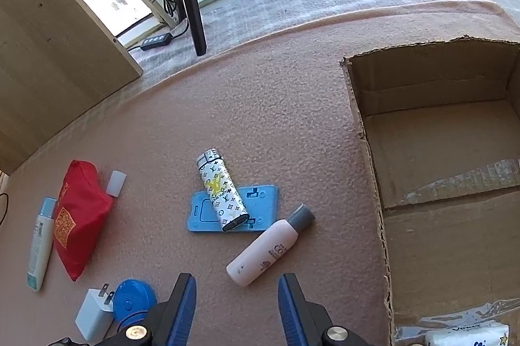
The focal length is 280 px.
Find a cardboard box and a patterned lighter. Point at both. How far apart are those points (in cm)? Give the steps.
Cardboard box: pixel (457, 186), depth ~ 14.6 cm
Patterned lighter: pixel (221, 195), depth ~ 21.4 cm
Offset in the image plane ~ 16.6 cm
Depth offset = 21.4 - 14.6 = 6.8 cm
Total distance = sqrt(offset in the image plane**2 + depth offset**2) = sqrt(16.6**2 + 6.8**2) = 17.9 cm
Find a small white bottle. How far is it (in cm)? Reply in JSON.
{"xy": [268, 251], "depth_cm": 18.4}
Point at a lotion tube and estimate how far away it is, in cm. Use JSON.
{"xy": [39, 242], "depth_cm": 32.4}
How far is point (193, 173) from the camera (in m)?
0.26
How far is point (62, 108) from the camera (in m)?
0.41
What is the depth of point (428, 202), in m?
0.15
